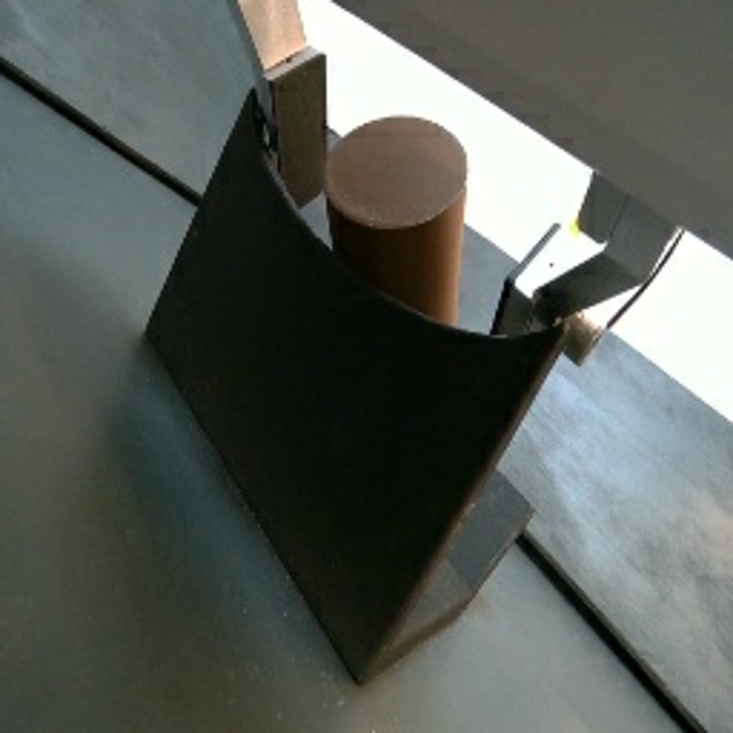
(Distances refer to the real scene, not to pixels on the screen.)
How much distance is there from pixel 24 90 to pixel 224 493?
0.32 m

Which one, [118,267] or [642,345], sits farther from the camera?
[642,345]

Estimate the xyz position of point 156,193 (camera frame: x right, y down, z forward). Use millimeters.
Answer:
(-159, -105, 352)

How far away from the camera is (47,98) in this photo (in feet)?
1.05

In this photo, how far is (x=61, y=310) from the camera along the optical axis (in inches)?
5.24

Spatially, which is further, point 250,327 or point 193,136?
point 193,136

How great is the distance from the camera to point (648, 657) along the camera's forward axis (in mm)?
256

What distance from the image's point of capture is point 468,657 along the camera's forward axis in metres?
0.14

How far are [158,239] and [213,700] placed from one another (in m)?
0.23

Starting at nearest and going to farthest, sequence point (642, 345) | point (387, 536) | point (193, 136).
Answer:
point (387, 536) < point (193, 136) < point (642, 345)

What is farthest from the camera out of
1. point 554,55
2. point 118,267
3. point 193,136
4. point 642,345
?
point 642,345

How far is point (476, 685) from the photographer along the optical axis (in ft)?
0.44

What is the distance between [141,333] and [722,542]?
361 mm

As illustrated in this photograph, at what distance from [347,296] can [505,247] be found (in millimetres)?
501

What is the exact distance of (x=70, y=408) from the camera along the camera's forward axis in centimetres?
10.4

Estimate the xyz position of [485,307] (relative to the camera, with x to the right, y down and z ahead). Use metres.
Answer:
(0.119, -0.043, 0.418)

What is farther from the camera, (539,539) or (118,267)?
(539,539)

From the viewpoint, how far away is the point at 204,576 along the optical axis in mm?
94

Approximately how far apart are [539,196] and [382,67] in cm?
29.9

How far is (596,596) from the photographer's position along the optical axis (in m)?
0.27

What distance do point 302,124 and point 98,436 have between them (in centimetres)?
9.2

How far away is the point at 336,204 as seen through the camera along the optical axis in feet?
0.39

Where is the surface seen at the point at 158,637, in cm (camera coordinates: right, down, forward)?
(-3.5, 3.5, 7.7)
